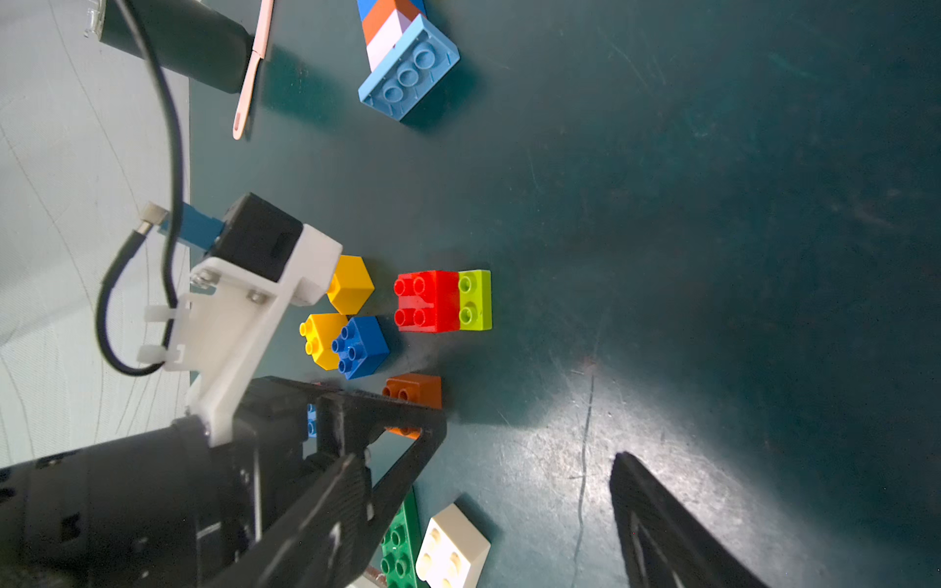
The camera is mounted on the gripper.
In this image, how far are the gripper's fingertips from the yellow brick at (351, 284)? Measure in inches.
The yellow brick at (351, 284) is 7.2 inches away.
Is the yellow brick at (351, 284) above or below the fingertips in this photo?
The yellow brick at (351, 284) appears above the fingertips in the photo.
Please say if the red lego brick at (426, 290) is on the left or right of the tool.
I'm going with left.
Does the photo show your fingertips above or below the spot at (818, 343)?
The fingertips appear below the spot at (818, 343) in the photo.
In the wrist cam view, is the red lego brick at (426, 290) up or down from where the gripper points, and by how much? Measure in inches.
Should be 0.2 inches up.
